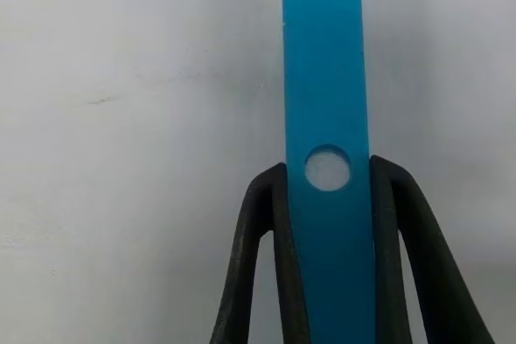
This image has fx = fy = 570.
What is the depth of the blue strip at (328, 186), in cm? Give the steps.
Actual size ≈ 1.8 cm
Endpoints: (288, 189), (369, 184)
Size in pixels = √((369 - 288)² + (189 - 184)²) = 81 px
Depth = focal length × actual size / size in pixels = 570 × 1.8 / 81 = 12.7 cm
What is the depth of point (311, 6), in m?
0.130
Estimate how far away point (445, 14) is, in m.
0.153
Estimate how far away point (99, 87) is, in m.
0.153
